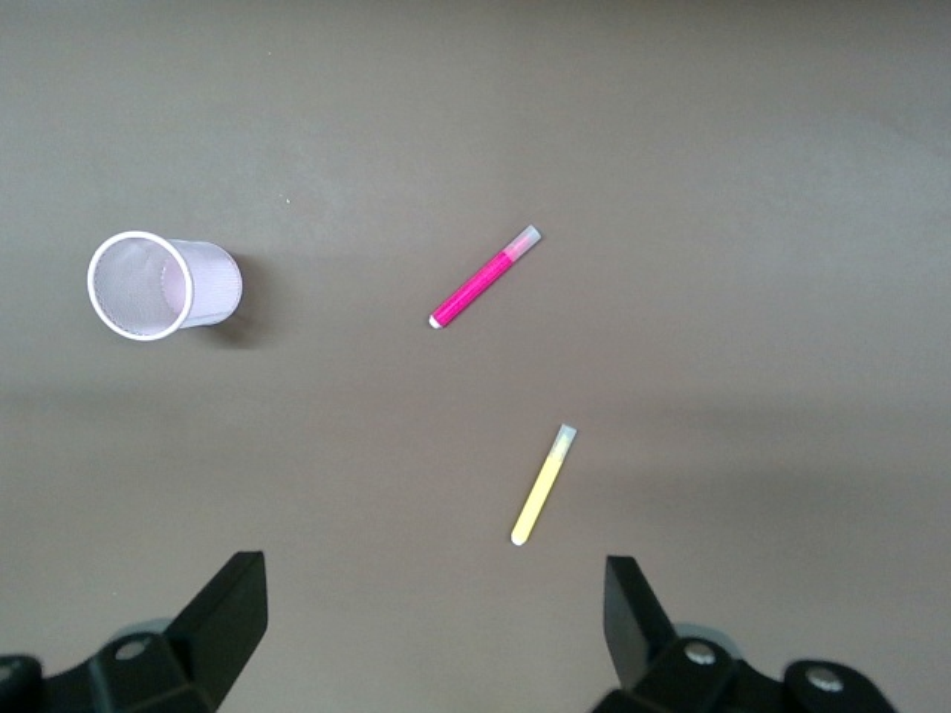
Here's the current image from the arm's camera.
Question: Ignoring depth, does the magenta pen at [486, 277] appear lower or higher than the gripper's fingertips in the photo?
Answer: Higher.

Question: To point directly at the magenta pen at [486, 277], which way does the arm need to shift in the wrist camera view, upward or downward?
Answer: up

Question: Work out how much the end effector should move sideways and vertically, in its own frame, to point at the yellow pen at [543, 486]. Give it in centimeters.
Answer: right: 7.9 / down: 11.6

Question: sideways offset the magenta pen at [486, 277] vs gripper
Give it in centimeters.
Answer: right: 2.2

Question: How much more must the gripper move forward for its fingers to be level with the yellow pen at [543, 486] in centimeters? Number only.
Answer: 40.2

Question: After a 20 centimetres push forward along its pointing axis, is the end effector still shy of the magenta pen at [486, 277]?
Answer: Yep.

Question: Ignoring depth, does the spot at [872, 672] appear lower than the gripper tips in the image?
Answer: Yep.

